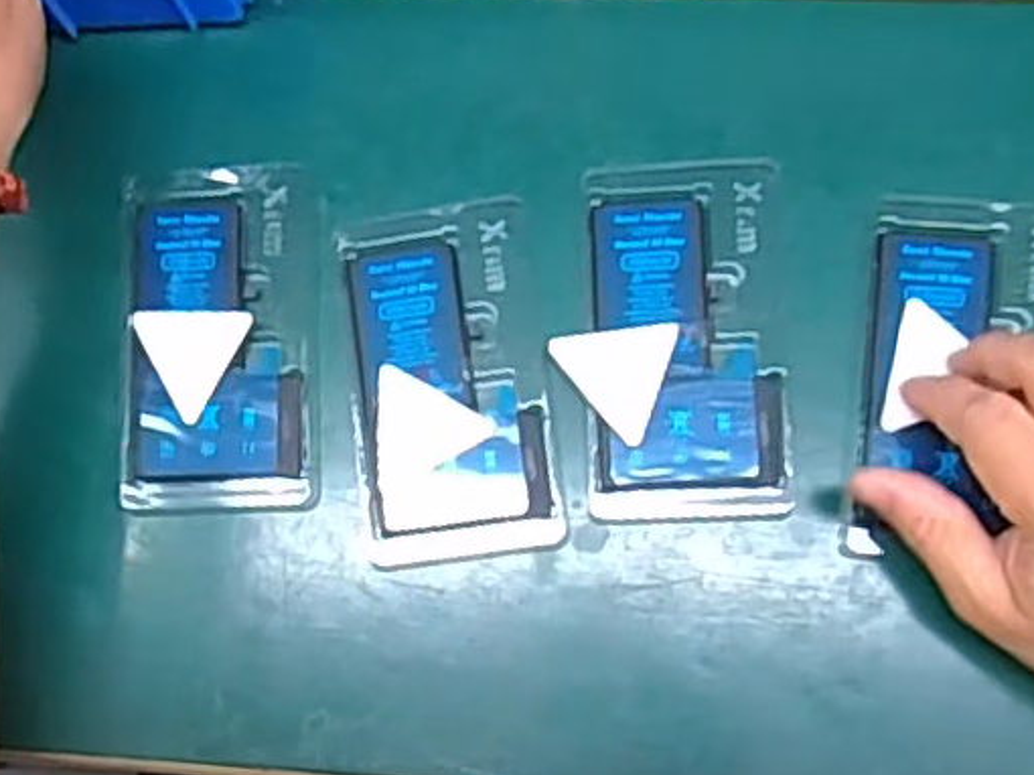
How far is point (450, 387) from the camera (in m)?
0.42
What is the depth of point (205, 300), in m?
0.43
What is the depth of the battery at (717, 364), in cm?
42.0
